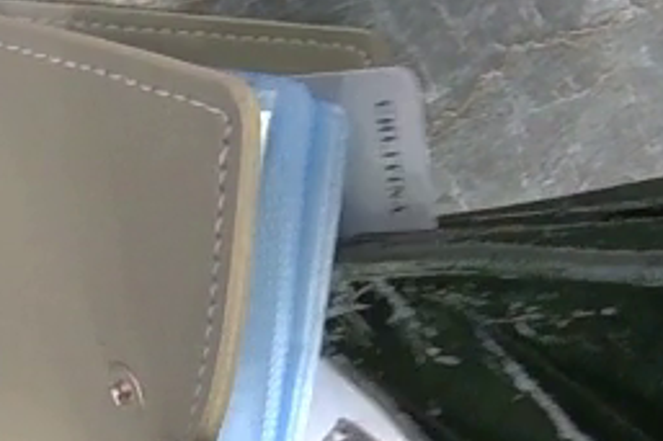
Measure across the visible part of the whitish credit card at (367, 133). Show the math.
Physical size ≈ 2.5 cm
Edge pixels: (359, 71), (380, 229)
Size in the image = √((380 − 359)² + (229 − 71)²) = 159 px
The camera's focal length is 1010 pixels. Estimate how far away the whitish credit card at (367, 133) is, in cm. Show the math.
Depth = focal length × physical size / size in the image = 1010 × 2.5 / 159 = 15.9 cm
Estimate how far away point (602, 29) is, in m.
0.209
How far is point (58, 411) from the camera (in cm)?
16.3
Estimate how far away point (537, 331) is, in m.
0.144
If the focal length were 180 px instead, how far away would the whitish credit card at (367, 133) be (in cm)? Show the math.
Depth = focal length × physical size / size in the image = 180 × 2.5 / 159 = 2.8 cm
